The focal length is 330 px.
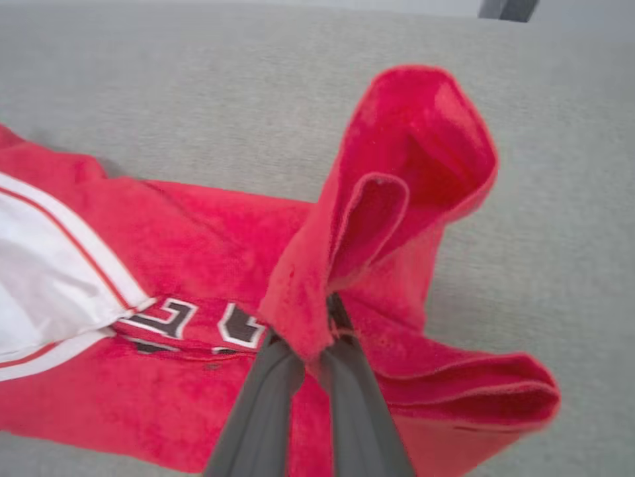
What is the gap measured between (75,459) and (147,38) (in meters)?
0.34

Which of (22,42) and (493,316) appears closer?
(493,316)

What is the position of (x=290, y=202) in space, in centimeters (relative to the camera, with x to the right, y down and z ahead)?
(-1.7, -2.3, 20.9)

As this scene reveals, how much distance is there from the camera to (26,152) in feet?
0.69

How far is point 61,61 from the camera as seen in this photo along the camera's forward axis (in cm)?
28.5

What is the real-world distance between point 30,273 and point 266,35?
10.21 inches

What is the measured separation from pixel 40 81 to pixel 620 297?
1.565 feet

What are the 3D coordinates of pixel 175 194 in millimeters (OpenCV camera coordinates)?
(-95, -30, 215)

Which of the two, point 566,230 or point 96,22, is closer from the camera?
point 566,230

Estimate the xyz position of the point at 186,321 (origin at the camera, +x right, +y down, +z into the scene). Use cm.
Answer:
(-7.5, 4.8, 18.5)

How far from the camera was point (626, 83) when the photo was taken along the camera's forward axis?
0.27m

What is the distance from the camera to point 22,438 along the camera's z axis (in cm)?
19.0

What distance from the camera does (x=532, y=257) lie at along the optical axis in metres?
0.21

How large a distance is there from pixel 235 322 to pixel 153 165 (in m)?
0.14

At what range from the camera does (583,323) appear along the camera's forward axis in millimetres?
197

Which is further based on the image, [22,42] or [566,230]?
[22,42]

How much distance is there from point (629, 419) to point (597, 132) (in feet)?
0.64

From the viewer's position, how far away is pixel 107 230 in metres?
0.20

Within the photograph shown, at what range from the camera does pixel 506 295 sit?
201 millimetres

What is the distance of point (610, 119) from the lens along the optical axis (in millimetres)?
250

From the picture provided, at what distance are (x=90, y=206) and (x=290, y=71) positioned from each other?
182 mm
